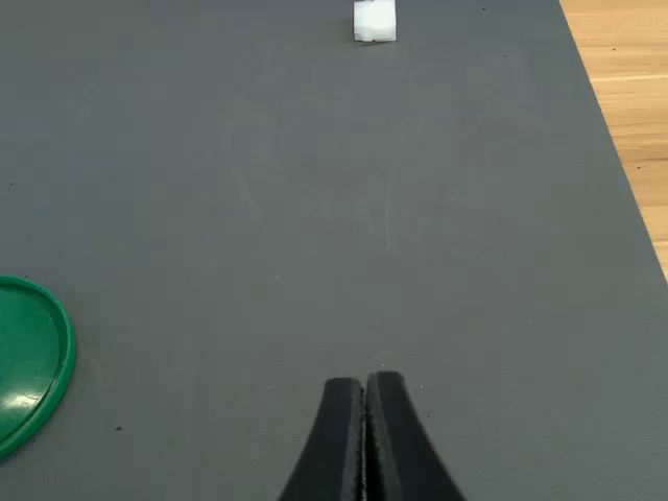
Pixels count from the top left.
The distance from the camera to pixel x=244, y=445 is 244 millimetres.
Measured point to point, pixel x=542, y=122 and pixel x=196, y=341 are 208 millimetres apart.
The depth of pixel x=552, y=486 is 231 millimetres.
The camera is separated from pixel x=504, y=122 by 336 millimetres.
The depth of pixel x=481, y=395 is 251 millimetres.
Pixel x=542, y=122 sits 335 millimetres from the camera.
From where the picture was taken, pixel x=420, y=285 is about 282 millimetres away.
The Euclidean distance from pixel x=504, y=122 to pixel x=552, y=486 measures 186 millimetres.
